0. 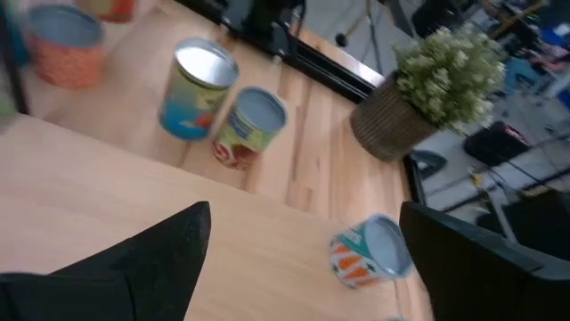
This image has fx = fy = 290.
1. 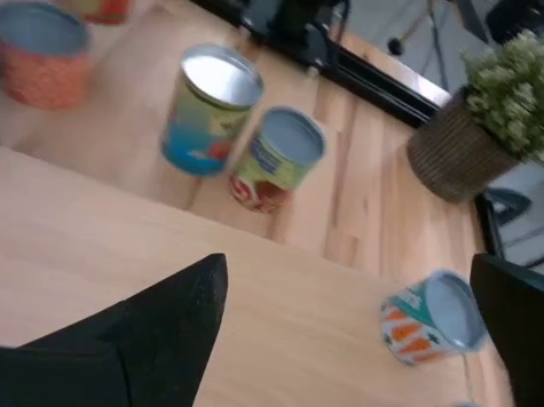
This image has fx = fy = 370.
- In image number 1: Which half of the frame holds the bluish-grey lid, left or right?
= left
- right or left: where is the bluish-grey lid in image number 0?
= left
